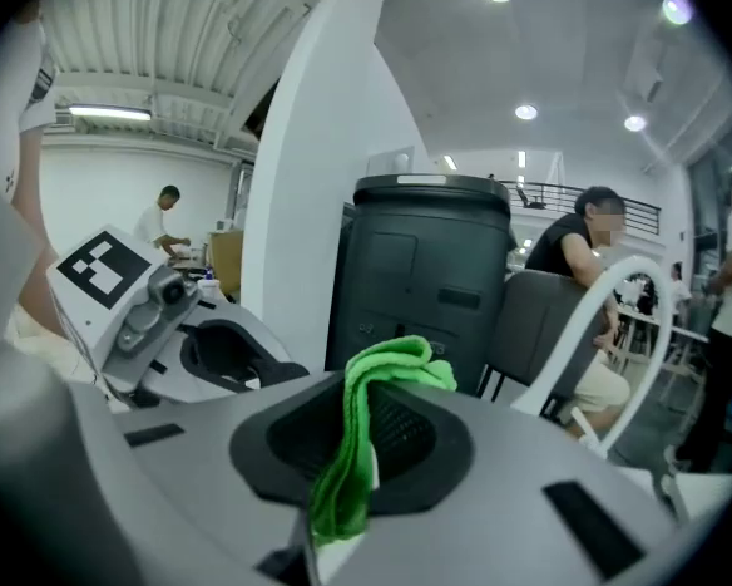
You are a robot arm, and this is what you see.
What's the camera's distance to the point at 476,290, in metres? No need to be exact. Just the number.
0.48
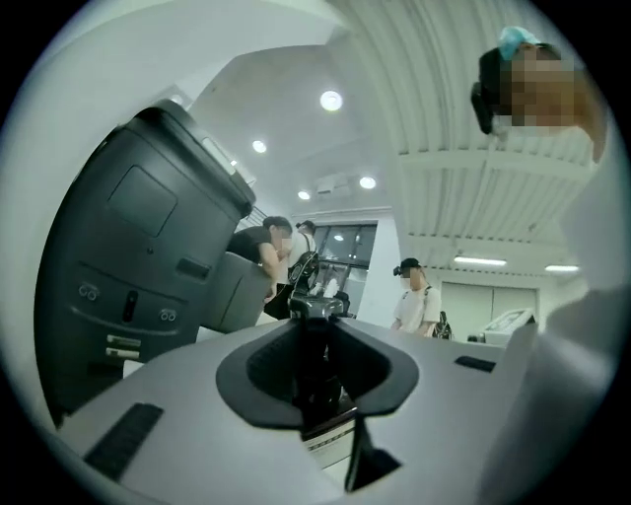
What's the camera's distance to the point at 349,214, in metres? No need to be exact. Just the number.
5.89
